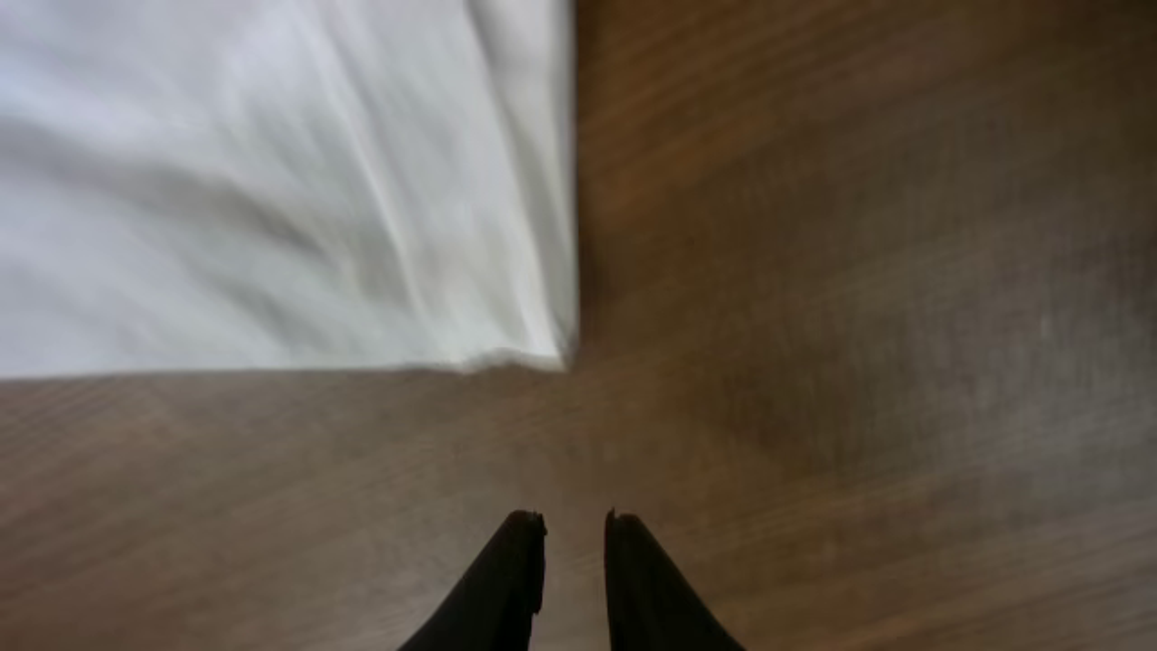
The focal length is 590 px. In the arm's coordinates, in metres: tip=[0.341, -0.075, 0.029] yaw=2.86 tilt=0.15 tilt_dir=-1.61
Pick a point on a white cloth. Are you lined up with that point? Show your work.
White cloth: pixel (286, 165)
Where the gripper would land: (579, 425)
Offset right in the picture ≈ -0.061 m
Offset up in the picture ≈ 0.057 m
Picture right, in the arm's axes = (cos(yaw), sin(yaw)) = (cos(2.86), sin(2.86)) = (-0.961, 0.278)
Picture up, in the arm's axes = (-sin(yaw), cos(yaw)) = (-0.278, -0.961)
Move = offset right × picture right + offset up × picture up = -0.061 × (-0.961, 0.278) + 0.057 × (-0.278, -0.961) = (0.043, -0.072) m
Target = tip + move = (0.341, -0.075) + (0.043, -0.072) = (0.384, -0.147) m
Length of the move = √(0.043² + (-0.072)²) = 0.084 m
Lined up (within 0.02 m)? 0.084 ≥ 0.02, so no
